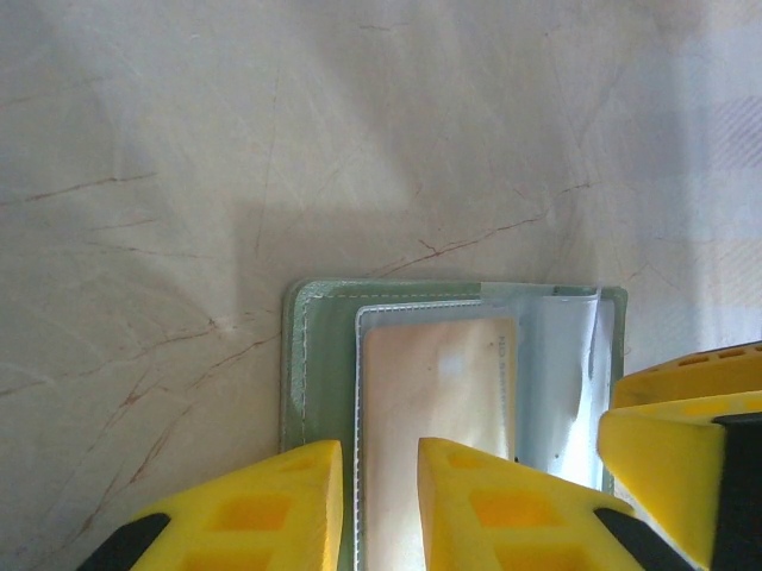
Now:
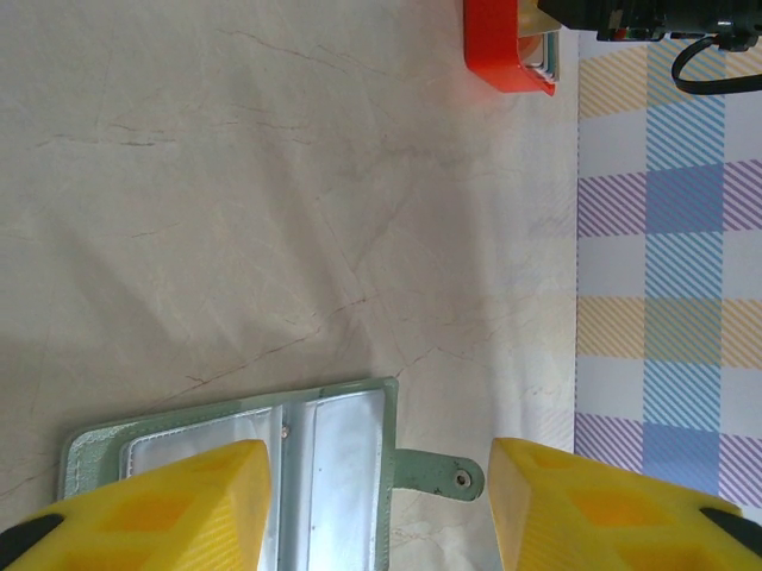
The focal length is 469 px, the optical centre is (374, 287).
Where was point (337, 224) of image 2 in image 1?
[564, 76]
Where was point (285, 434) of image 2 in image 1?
[522, 336]
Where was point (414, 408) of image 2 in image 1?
[628, 336]
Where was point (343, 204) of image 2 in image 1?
[569, 51]
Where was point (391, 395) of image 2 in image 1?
[620, 310]
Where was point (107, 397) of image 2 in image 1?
[338, 248]
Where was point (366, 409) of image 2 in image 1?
[598, 321]
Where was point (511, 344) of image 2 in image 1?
[710, 278]
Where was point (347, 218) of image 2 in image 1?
[573, 71]
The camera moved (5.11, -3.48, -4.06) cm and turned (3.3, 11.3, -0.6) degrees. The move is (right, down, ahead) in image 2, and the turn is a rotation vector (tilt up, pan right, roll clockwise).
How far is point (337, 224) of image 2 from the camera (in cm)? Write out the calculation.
Match in image 1: (564, 76)
Lens distortion: small
With the camera's turn undone = (564, 76) rotated by (-3.3, -11.3, 0.6) degrees = (462, 120)
Shift in x = 462 - 337 = 125 px
Pixels from centre = 462 - 374 = 88 px
Depth = (focal length · move right - pixels from centre · move ahead) / shift = (469 · 5.11 - 88 · (-4.06)) / 125 = (2396.59 - (-357.28)) / 125 = 2753.87 / 125 = 22.0 cm
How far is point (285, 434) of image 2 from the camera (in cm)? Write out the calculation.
Match in image 1: (522, 336)
Lens distortion: small
With the camera's turn undone = (522, 336) rotated by (-3.3, -11.3, 0.6) degrees = (425, 362)
Shift in x = 425 - 285 = 140 px
Pixels from centre = 425 - 374 = 51 px
Depth = (focal length · move right - pixels from centre · move ahead) / shift = (469 · 5.11 - 51 · (-4.06)) / 140 = (2396.59 - (-207.06)) / 140 = 2603.65 / 140 = 18.6 cm
